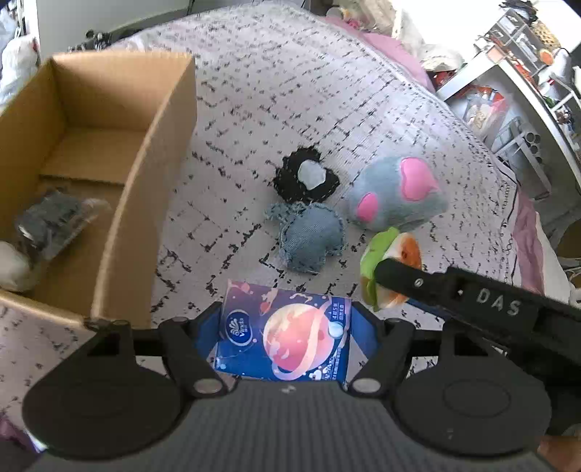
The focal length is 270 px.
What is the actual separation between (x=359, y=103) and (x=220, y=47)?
0.23m

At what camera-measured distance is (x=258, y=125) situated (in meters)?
0.29

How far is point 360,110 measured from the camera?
36.2 cm

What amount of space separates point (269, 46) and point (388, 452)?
19.74 inches

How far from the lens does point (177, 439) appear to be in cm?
4.0

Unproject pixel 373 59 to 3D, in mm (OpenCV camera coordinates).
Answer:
(185, -398, 468)

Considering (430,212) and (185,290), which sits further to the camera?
(430,212)

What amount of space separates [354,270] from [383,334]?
14.8 cm

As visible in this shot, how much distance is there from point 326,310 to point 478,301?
0.232 feet

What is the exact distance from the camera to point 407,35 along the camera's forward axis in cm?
59.0

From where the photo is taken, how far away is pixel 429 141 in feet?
1.27

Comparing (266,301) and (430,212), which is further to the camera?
(430,212)

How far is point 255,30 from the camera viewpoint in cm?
37.7

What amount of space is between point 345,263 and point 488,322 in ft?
0.55

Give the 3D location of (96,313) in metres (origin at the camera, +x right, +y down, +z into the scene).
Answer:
(-0.079, 0.029, 0.089)

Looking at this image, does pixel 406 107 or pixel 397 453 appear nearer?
pixel 397 453

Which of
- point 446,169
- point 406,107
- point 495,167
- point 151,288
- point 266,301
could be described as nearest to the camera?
point 266,301

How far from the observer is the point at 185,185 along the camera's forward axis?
23.0cm

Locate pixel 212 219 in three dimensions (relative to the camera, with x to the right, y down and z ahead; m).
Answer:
(-0.064, -0.019, 0.224)

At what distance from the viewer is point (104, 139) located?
8.24 inches

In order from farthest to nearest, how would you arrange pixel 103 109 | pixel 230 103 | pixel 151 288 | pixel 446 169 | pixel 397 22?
1. pixel 397 22
2. pixel 446 169
3. pixel 230 103
4. pixel 103 109
5. pixel 151 288

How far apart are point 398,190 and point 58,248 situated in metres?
0.27

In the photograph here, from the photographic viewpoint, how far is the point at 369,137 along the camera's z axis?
33.2cm
